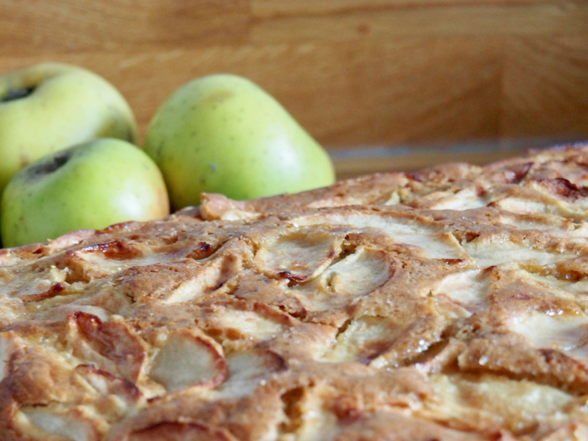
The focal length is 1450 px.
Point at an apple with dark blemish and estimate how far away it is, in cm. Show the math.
Position in the image: (81, 191)
Endpoints: (1, 212), (159, 172)
Span in the image = sqrt((159 - 1)**2 + (212 - 172)**2) = 163 px
True span ~ 6.6 cm
Distance = focal length * true span / span in the image = 1450 * 6.6 / 163 = 58.7 cm
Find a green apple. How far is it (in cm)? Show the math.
Position in the image: (233, 142)
Endpoints: (148, 126), (332, 163)
Span in the image = sqrt((332 - 148)**2 + (163 - 126)**2) = 188 px
True span ~ 8.1 cm
Distance = focal length * true span / span in the image = 1450 * 8.1 / 188 = 62.5 cm
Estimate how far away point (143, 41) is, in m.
0.827
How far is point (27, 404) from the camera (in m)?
0.416
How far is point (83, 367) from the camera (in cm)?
42.1
